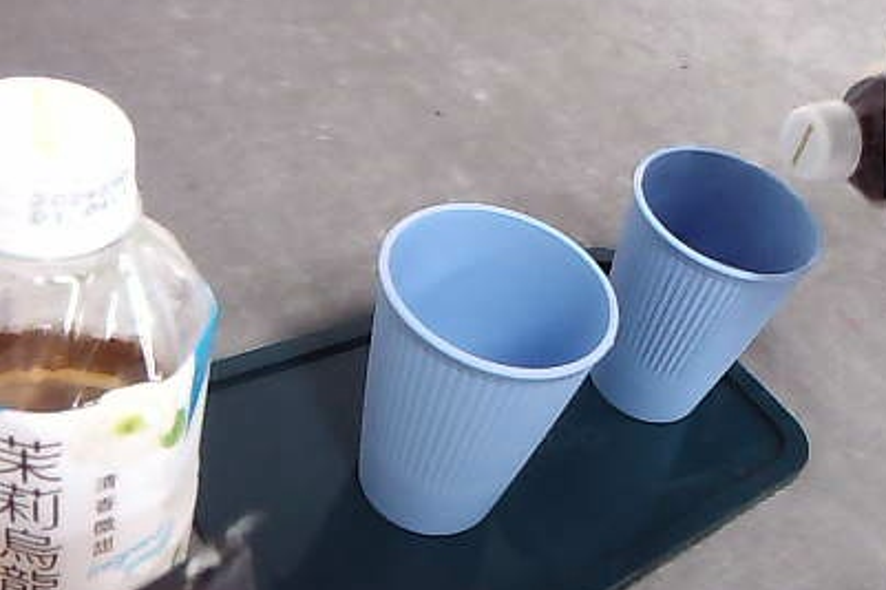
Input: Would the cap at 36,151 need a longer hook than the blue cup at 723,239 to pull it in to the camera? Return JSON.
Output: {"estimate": "no"}
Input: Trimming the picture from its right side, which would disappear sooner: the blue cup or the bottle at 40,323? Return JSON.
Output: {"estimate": "the blue cup"}
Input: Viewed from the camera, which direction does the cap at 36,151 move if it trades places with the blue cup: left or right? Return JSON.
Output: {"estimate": "right"}
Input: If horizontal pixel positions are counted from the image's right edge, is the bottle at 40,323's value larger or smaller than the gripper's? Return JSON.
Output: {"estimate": "larger"}
